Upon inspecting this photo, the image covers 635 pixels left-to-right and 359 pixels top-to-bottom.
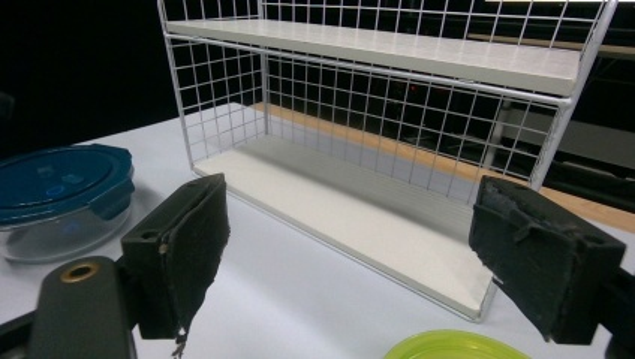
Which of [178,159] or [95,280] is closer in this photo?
[95,280]

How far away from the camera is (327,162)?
1.580ft

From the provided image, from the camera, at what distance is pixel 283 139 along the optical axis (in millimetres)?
552

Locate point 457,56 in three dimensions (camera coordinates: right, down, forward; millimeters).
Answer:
(100, -88, 231)

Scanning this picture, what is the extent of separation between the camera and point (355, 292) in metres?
0.294

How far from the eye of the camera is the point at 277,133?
60.1cm

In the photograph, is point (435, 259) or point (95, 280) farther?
point (435, 259)

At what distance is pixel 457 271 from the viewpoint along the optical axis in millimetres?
300

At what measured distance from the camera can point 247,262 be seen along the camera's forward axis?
12.67 inches

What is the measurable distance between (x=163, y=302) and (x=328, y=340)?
0.216m

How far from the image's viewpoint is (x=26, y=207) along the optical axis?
0.278 metres

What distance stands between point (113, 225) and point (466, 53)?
363 mm

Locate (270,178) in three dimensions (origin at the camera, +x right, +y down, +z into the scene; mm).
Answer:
(-63, 0, 439)

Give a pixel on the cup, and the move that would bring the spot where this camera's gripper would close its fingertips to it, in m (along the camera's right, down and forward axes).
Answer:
(450, 344), offset (0.067, 0.089, 0.073)

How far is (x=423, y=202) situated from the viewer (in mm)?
398

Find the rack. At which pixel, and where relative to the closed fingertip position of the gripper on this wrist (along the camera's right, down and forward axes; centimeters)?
(388, 51), offset (4.3, -10.0, 12.5)

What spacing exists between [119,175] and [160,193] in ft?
0.329

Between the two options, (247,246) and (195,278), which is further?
(247,246)

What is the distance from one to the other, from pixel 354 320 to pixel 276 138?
356 millimetres
